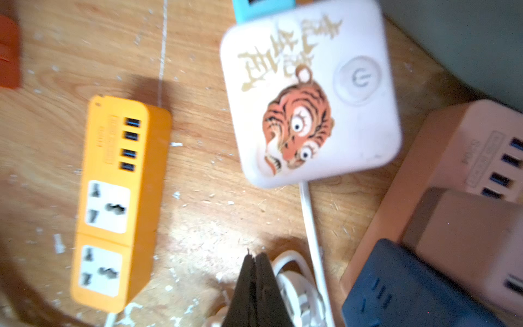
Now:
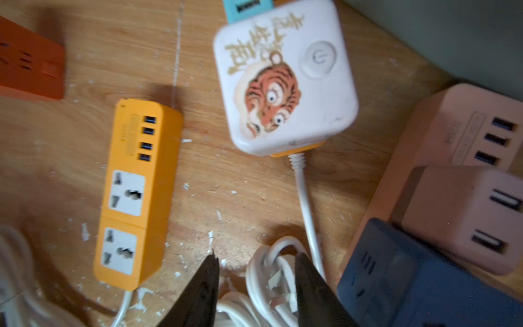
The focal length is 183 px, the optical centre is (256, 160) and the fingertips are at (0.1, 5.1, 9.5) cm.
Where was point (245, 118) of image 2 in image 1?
[263, 149]
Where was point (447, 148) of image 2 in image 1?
[463, 168]
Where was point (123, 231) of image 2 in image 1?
[104, 249]
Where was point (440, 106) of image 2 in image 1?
[460, 123]
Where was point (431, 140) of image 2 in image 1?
[447, 159]
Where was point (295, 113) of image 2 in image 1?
[326, 146]
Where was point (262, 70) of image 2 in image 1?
[286, 89]
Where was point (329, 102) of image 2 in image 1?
[368, 135]
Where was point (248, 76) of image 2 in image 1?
[267, 96]
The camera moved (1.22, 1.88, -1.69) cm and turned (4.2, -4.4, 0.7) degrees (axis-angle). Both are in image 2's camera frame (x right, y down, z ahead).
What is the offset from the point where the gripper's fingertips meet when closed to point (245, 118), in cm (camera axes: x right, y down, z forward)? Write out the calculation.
Match in image 1: (263, 149)
Lens distortion: small
Corrected for the turn = (263, 149) rotated by (-4.2, 4.4, -0.7) degrees = (277, 162)
Shift in y = 162 - 118 = 44 px
Pixels from centre = 162 - 160 = 2 px
Depth = (focal length * move down - pixels from centre * move ahead) / shift = (183 * 1.88 - 2 * (-1.69)) / 44 = (344.04 - (-3.38)) / 44 = 347.42 / 44 = 7.9 cm
Right of the camera = (x - centre x) * depth / focal length = (245 - 256) * 7.9 / 183 = -0.5 cm
Down from the camera = (y - centre y) * depth / focal length = (118 - 160) * 7.9 / 183 = -1.8 cm
From the fingertips = (right, down, depth) - fingertips = (-0.5, -1.8, 7.9) - (0.1, 5.1, 9.5) = (-0.6, -6.9, -1.6) cm
Between the fingers? no
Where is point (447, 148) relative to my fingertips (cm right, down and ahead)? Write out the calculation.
Match in image 1: (463, 168)
Lens distortion: small
Corrected for the turn = (463, 168) rotated by (-4.2, 4.4, -0.7) degrees = (500, 180)
Shift in x = 500 - 447 = 53 px
Pixels from centre = 500 - 256 = 244 px
Depth = (focal length * move right - pixels from centre * move ahead) / shift = (183 * 1.22 - 244 * (-1.69)) / 53 = (223.26 - (-412.36)) / 53 = 635.62 / 53 = 12.0 cm
Right of the camera = (x - centre x) * depth / focal length = (447 - 256) * 12.0 / 183 = 12.5 cm
Down from the camera = (y - centre y) * depth / focal length = (148 - 160) * 12.0 / 183 = -0.8 cm
From the fingertips = (right, down, depth) - fingertips = (12.5, -0.8, 12.0) - (0.1, 5.1, 9.5) = (12.4, -5.9, 2.5) cm
Between the fingers? no
